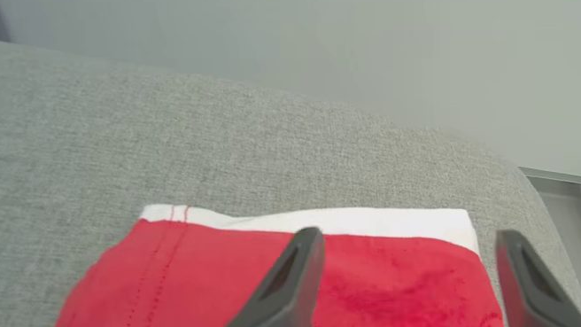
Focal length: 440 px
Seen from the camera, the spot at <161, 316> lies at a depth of 142 mm.
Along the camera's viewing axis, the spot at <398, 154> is 280 mm out.
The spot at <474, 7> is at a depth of 509 mm.
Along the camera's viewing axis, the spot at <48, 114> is 248 mm out.
